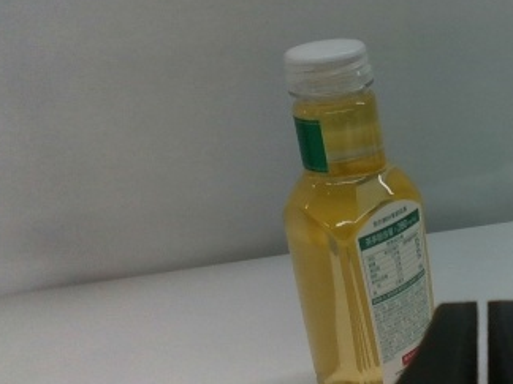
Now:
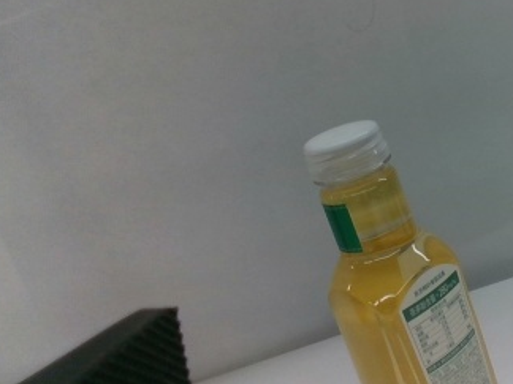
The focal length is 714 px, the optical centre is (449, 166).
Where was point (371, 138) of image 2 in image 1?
[356, 58]
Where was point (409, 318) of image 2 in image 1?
[364, 247]
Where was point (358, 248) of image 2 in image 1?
[324, 169]
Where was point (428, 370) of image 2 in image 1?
[373, 301]
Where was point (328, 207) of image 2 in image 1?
[299, 121]
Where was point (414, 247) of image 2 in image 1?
[380, 178]
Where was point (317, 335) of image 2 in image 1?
[256, 252]
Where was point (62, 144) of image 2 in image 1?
[20, 7]
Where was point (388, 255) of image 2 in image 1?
[353, 180]
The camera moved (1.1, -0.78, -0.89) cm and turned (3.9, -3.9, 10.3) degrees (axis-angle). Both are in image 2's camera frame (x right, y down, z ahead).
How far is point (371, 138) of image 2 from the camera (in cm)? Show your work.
Match in image 1: (356, 58)
Lens distortion: small
With the camera's turn undone = (356, 58) rotated by (-3.9, 3.9, -10.3) degrees = (392, 121)
Shift in x = 392 - 371 = 21 px
Pixels from centre = 392 - 449 = -57 px
Depth = (focal length * move right - pixels from centre * move ahead) / shift = (714 * 1.1 - (-57) * (-0.89)) / 21 = (785.4 - 50.73) / 21 = 734.67 / 21 = 35.0 cm
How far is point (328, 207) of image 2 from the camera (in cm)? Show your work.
Match in image 1: (299, 121)
Lens distortion: small
With the camera's turn undone = (299, 121) rotated by (-3.9, 3.9, -10.3) degrees = (348, 193)
Shift in x = 348 - 328 = 20 px
Pixels from centre = 348 - 449 = -101 px
Depth = (focal length * move right - pixels from centre * move ahead) / shift = (714 * 1.1 - (-101) * (-0.89)) / 20 = (785.4 - 89.89) / 20 = 695.51 / 20 = 34.8 cm
